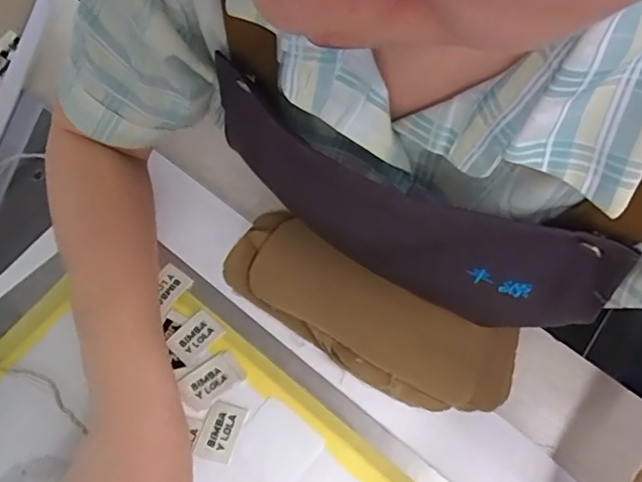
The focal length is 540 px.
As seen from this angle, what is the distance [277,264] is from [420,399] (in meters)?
0.15

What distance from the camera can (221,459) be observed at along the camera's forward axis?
0.39 metres

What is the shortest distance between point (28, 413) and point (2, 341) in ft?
0.20

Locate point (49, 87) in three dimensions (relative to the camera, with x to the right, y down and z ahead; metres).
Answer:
(-0.279, -0.158, 0.560)

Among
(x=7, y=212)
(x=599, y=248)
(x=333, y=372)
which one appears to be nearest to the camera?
(x=599, y=248)

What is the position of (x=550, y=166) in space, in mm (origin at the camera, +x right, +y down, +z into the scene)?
(100, -32, 237)

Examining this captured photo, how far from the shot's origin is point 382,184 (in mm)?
338

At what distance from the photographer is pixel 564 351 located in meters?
0.44

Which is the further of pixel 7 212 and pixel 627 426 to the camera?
pixel 7 212

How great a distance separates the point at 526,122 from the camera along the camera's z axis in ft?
0.71

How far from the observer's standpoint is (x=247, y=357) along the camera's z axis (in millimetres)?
413

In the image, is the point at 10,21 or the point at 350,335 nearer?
the point at 350,335

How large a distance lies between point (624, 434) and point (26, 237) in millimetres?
532

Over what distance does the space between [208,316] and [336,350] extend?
105mm

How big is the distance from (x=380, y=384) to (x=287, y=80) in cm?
24.1

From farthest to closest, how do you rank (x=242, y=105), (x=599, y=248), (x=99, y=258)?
(x=99, y=258)
(x=242, y=105)
(x=599, y=248)

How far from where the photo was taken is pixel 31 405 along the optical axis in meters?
0.40

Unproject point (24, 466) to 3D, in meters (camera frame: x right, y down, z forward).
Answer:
(-0.210, 0.160, 0.386)

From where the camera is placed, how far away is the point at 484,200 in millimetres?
282

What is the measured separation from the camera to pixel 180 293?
434 mm

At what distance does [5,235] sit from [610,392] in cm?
53.3

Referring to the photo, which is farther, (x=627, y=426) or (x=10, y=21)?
(x=10, y=21)

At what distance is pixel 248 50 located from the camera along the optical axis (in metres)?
0.30
